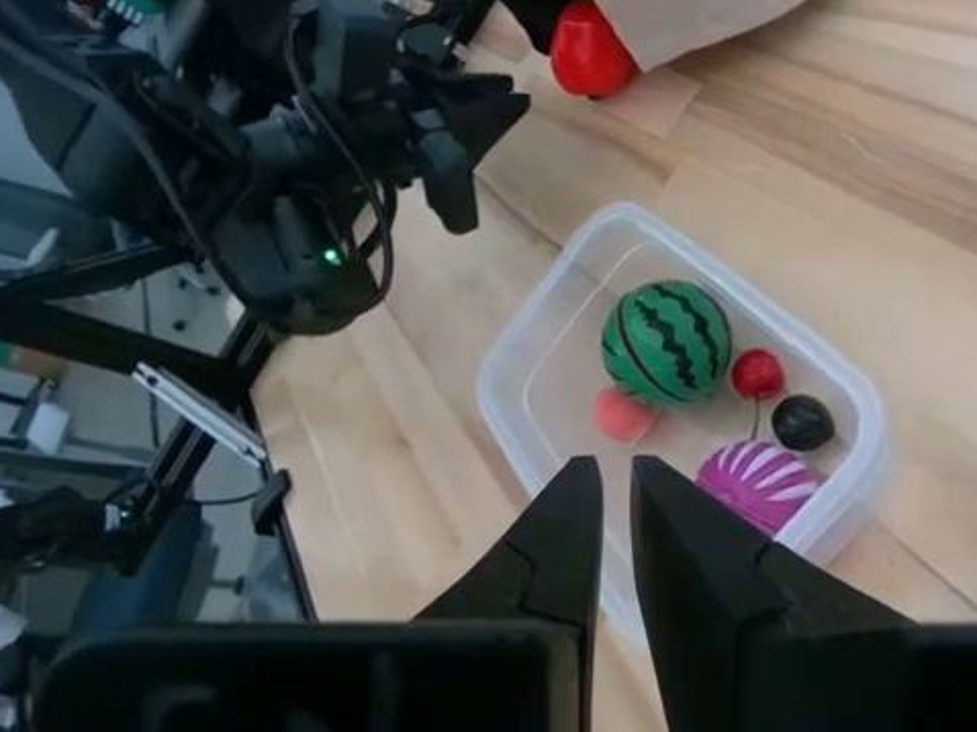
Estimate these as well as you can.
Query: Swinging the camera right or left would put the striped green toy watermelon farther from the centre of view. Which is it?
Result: left
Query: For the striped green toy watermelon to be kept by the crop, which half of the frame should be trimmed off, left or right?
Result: left
